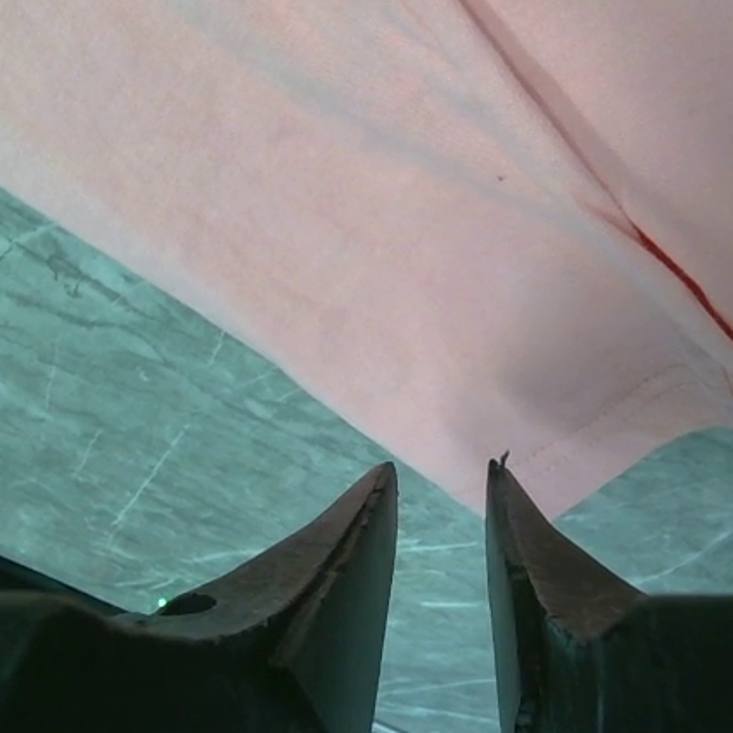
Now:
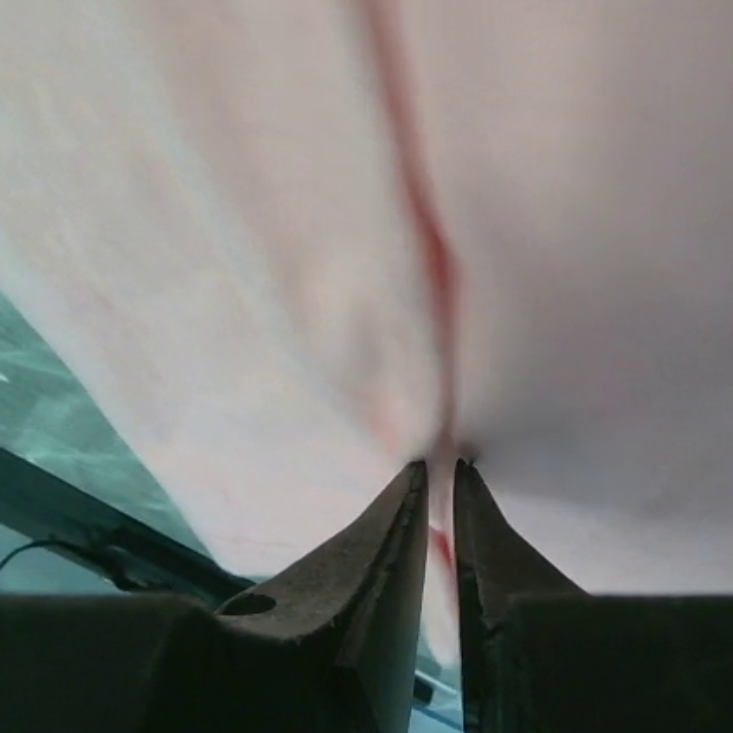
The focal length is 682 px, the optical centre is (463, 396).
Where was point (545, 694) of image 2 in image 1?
on the gripper
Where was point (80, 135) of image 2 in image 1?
out of view
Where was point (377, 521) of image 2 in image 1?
on the gripper
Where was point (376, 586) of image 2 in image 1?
on the gripper
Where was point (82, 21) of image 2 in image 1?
out of view
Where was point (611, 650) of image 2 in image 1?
on the gripper
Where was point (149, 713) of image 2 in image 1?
on the gripper
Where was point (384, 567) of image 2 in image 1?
on the gripper
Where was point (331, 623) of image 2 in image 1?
on the gripper
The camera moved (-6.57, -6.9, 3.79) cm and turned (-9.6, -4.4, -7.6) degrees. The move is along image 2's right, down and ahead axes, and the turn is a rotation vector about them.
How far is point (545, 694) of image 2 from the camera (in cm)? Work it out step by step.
Match in image 1: it moves with the camera, so can't triangulate
Estimated depth ≈ 3.8 cm
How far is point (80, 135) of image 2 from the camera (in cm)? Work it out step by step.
Match in image 1: out of view, so can't triangulate
Estimated depth ≈ 11.7 cm
